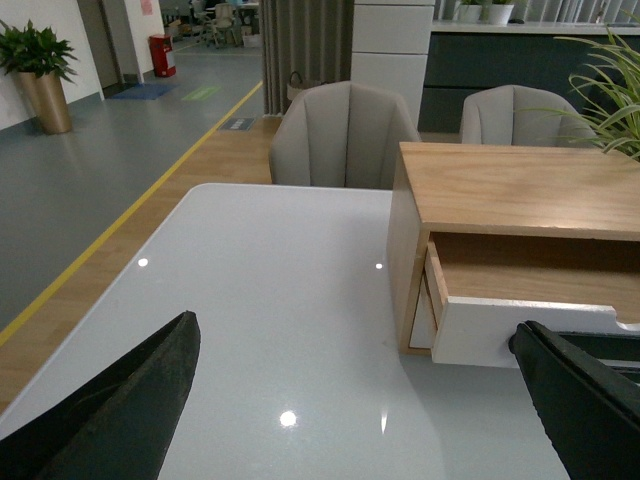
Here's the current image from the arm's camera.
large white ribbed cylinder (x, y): Large white ribbed cylinder not found
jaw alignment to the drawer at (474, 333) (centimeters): right 13 and down 17
